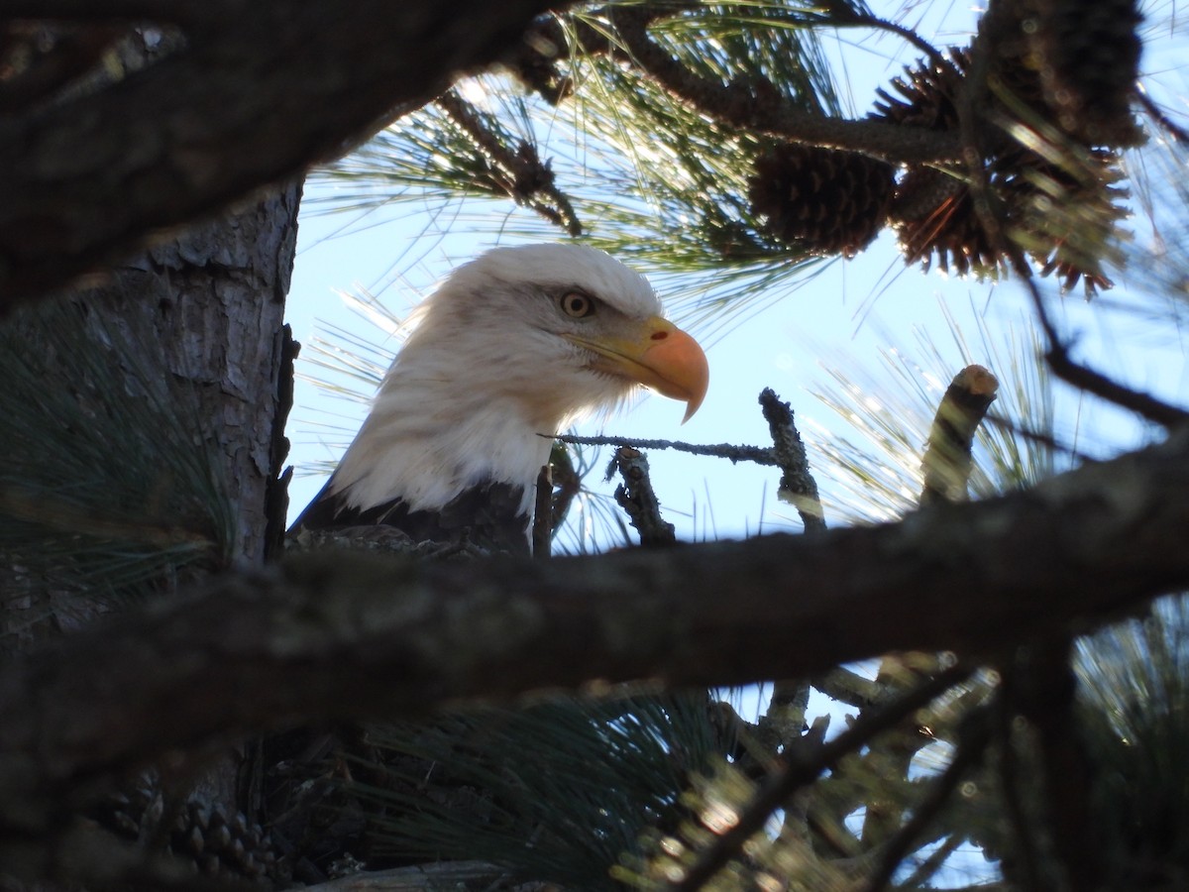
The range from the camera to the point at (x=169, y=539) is 0.980 m.
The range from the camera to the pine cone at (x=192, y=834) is 1.072 m.
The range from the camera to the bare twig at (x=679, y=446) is 1.019 m.
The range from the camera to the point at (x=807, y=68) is 1.262 m.
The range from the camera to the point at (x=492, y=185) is 1.464 m.
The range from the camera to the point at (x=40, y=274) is 0.679 m.
